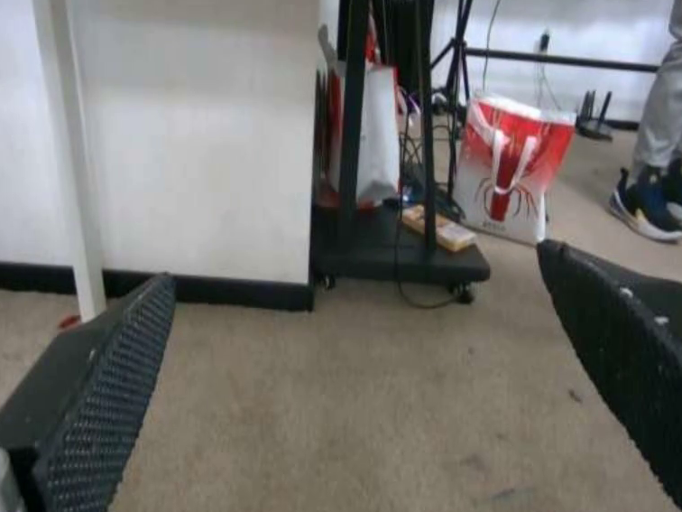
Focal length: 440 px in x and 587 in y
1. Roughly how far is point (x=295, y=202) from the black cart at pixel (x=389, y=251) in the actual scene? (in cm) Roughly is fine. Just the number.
27
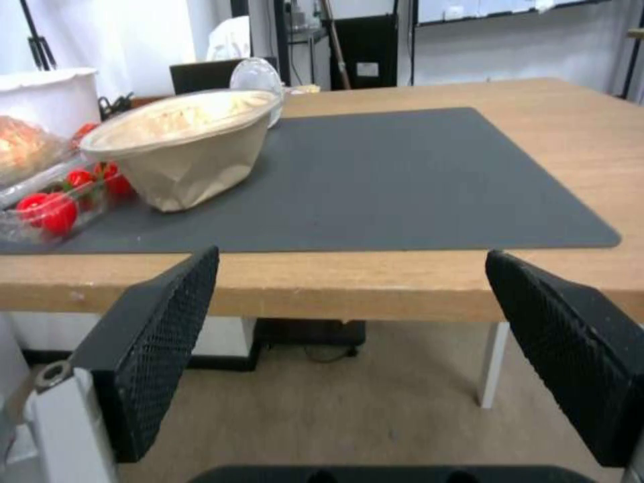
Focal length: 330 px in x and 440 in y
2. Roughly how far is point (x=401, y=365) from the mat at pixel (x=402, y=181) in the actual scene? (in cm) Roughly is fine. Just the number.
91
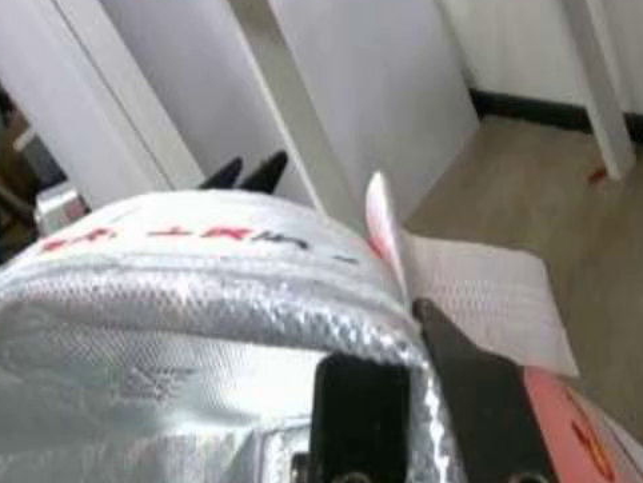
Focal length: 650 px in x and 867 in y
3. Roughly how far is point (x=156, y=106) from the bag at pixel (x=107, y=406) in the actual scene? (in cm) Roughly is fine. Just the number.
100
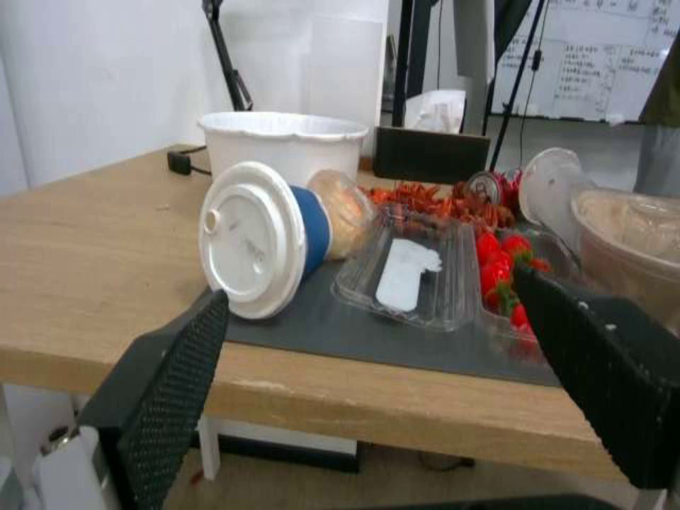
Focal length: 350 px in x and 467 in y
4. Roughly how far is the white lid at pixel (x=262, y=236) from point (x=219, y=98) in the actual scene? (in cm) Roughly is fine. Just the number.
66
